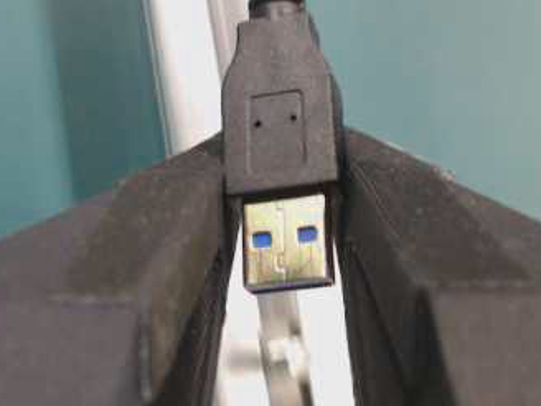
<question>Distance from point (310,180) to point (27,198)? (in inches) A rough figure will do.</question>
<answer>2 inches</answer>
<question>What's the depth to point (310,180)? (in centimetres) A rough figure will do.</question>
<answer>12 centimetres</answer>
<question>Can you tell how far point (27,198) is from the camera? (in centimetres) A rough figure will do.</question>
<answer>15 centimetres</answer>
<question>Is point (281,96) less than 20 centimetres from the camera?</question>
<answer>yes</answer>
